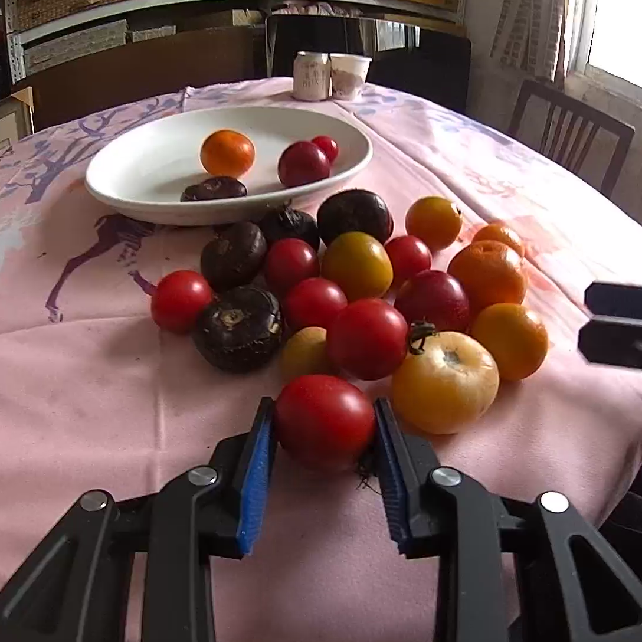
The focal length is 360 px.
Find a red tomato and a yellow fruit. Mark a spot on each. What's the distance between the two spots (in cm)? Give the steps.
Red tomato: pixel (323, 416), depth ~ 10.3 cm
Yellow fruit: pixel (356, 262), depth ~ 17.8 cm
Difference in the image plane ~ 5.9 cm
Depth difference = 17.8 - 10.3 = 7.5 cm
Total distance = sqrt(difference in the image plane**2 + depth difference**2) = sqrt(5.9**2 + 7.5**2) = 9.5 cm
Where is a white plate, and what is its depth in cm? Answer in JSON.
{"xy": [143, 172], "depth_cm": 29.9}
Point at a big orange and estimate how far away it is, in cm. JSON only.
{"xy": [513, 334], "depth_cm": 14.2}
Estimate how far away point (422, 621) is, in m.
0.080
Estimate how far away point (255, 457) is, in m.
0.089
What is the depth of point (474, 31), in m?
1.228
